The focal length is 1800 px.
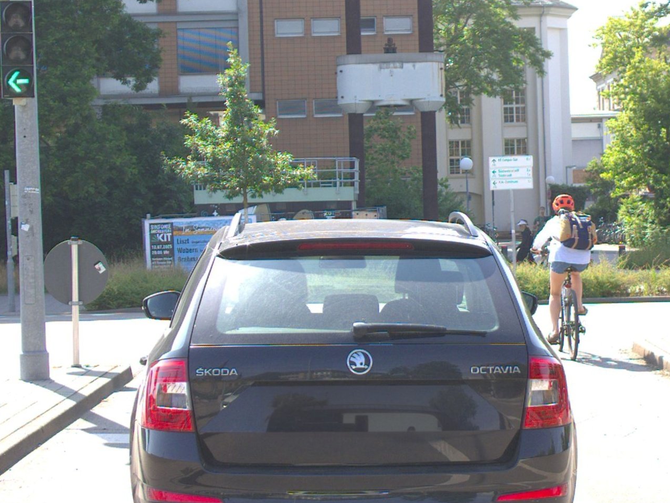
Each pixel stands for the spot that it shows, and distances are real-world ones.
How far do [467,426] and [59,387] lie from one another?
874 cm

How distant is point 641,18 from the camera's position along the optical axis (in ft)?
259

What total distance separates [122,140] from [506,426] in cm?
4953

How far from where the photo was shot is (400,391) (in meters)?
6.27

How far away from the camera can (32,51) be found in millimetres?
64832

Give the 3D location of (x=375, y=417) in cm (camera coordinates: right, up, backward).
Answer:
(14, -58, -636)

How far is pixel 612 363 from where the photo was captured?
17.5 m

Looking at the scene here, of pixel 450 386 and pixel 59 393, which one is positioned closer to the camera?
pixel 450 386

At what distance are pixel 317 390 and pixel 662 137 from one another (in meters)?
74.6

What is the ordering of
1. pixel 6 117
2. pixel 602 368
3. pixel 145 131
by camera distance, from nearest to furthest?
pixel 602 368 < pixel 6 117 < pixel 145 131

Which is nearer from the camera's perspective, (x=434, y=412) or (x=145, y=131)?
(x=434, y=412)

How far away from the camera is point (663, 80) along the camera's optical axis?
251ft

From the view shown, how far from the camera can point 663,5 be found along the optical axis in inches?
2850

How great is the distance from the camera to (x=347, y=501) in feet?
20.4

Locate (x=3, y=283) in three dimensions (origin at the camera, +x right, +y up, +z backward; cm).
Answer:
(-965, -92, -5258)

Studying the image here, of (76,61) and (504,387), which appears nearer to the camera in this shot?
(504,387)

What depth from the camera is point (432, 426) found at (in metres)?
6.29

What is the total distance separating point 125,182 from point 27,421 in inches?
1965

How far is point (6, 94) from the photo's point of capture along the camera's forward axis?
54.1 meters

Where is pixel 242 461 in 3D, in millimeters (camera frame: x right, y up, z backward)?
(-322, -727, -6301)

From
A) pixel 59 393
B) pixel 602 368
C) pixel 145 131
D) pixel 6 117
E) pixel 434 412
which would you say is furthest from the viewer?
pixel 145 131

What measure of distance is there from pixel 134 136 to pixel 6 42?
4.77 m

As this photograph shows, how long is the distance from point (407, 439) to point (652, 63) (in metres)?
72.2
